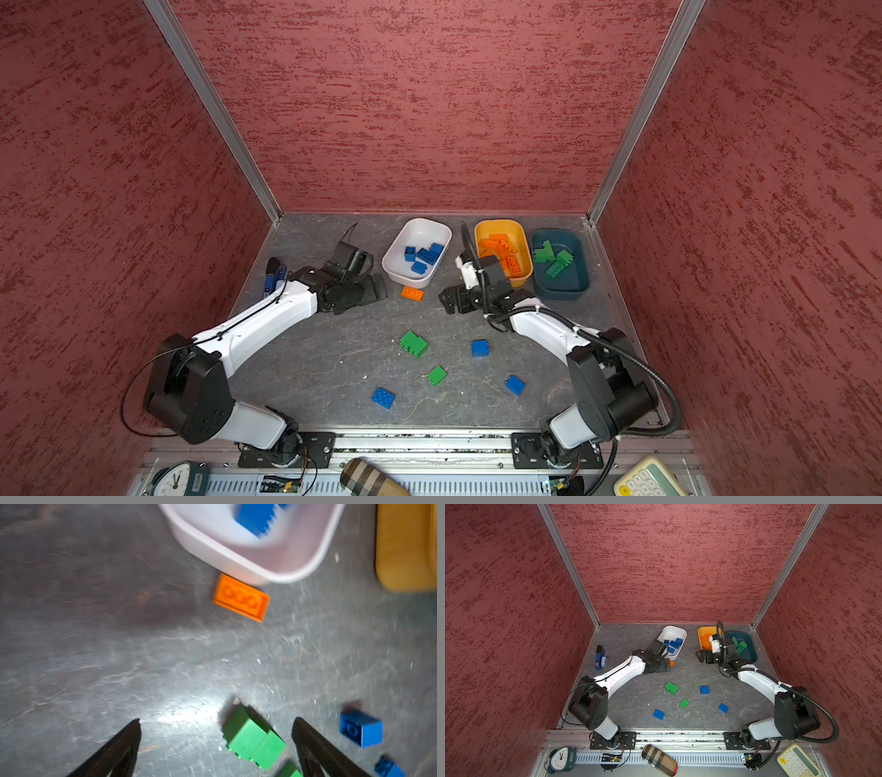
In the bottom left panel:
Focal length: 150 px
From the camera's perspective on the wrist, up or down to point at the flat orange studded brick at (241, 598)? up
How much more forward travel do the fingers need to be level with the flat orange studded brick at (241, 598), in m? Digits only. 0.128
to reach the flat orange studded brick at (241, 598) do the jaws go right? (yes/no) Yes
